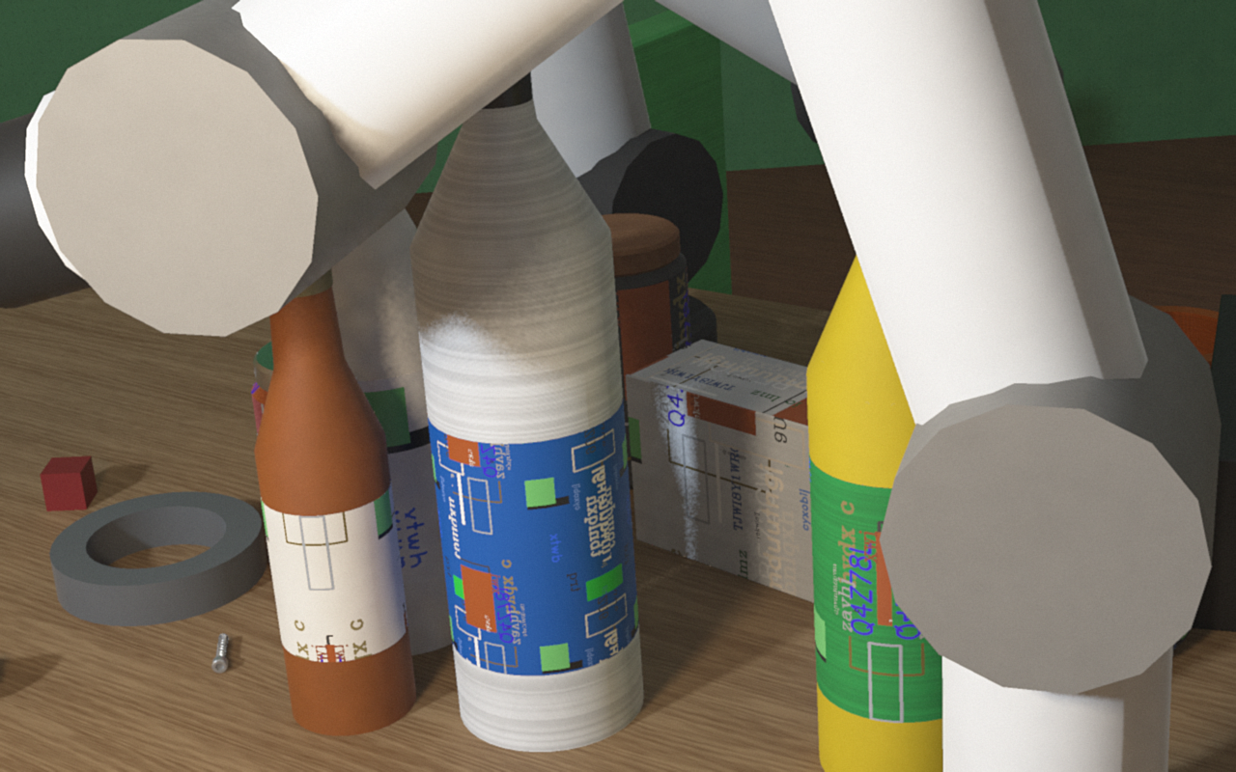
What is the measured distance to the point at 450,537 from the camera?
36.38 inches

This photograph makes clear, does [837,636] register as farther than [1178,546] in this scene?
Yes

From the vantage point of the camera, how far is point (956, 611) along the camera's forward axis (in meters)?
0.70

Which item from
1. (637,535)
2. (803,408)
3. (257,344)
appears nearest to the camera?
(803,408)

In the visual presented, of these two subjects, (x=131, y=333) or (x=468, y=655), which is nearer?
(x=468, y=655)

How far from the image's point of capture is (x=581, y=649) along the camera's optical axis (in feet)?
3.04

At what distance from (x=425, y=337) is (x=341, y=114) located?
0.20 m

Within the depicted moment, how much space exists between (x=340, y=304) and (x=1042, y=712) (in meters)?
0.40

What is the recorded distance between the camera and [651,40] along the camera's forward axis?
7.214 feet

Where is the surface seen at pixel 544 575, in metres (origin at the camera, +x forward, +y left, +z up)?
(0.909, 0.033, -0.084)

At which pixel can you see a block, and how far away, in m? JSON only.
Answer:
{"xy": [69, 483], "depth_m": 1.216}

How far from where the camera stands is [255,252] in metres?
0.70

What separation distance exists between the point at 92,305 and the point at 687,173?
52.3cm

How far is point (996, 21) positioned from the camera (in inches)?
25.61

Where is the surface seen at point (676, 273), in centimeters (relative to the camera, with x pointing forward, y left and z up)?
(116.1, -3.3, 6.3)

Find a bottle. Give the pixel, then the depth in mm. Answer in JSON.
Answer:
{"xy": [331, 530], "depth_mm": 927}

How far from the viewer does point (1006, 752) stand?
2.415 feet

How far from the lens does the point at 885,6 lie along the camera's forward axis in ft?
2.11

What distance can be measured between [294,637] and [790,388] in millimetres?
288
